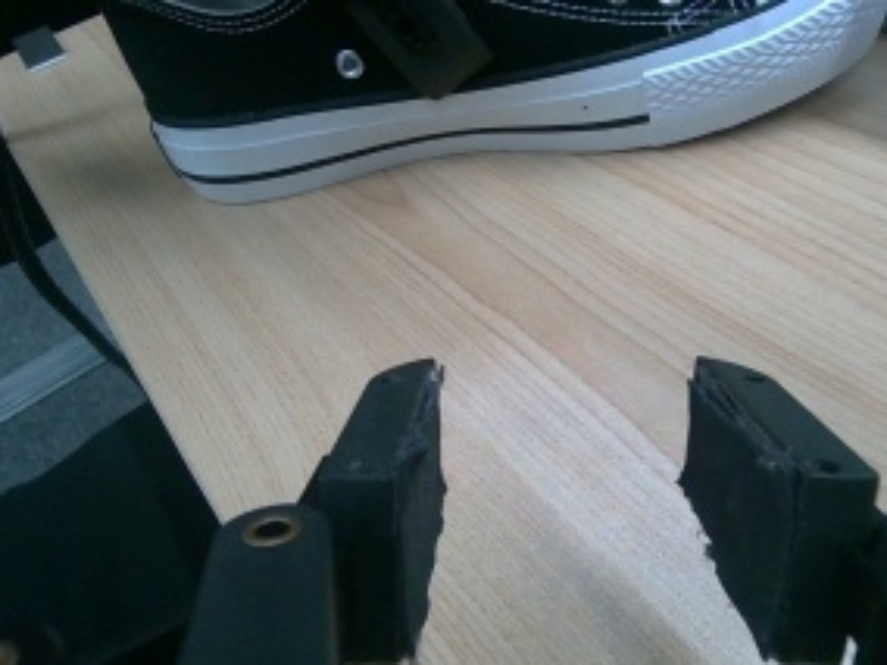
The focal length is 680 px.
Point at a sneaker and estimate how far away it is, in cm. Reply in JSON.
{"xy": [307, 92], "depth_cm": 22.5}
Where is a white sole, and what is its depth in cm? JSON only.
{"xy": [663, 98], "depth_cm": 21.3}
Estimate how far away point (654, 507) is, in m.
0.152
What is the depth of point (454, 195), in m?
0.234
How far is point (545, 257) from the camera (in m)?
0.207
